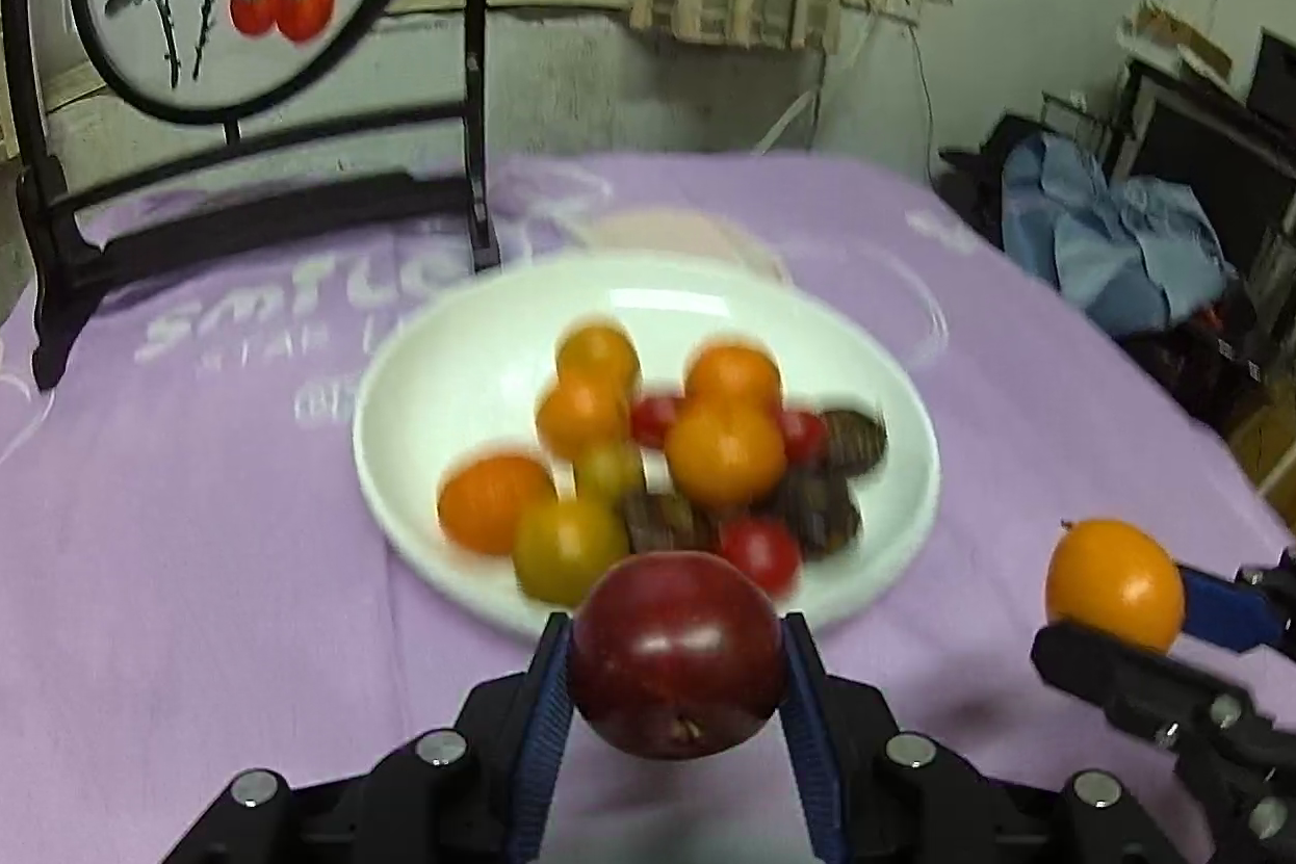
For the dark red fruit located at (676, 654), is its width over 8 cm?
no

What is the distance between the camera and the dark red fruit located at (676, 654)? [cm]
10 cm

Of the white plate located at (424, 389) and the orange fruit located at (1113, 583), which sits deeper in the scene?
the white plate

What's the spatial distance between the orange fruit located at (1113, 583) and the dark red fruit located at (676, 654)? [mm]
98 mm

